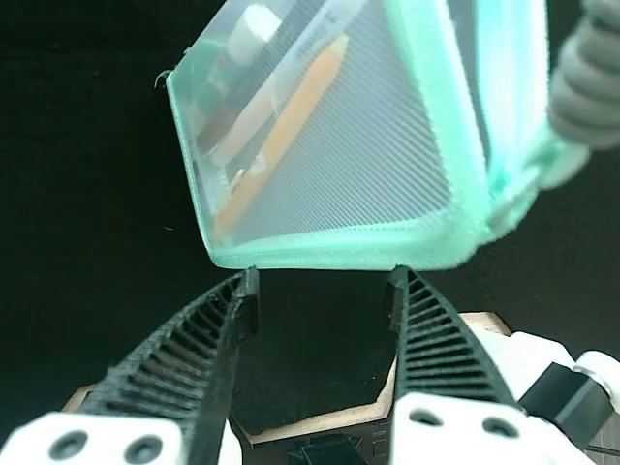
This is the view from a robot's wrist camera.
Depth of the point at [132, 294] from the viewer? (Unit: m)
Roughly 0.328 m.

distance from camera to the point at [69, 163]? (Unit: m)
Roughly 0.354 m.

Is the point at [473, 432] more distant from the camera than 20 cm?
No.

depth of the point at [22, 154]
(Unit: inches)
Roughly 13.9 in.

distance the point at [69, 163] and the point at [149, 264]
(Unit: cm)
Roughly 11.0 cm.

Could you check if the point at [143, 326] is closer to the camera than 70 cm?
Yes.

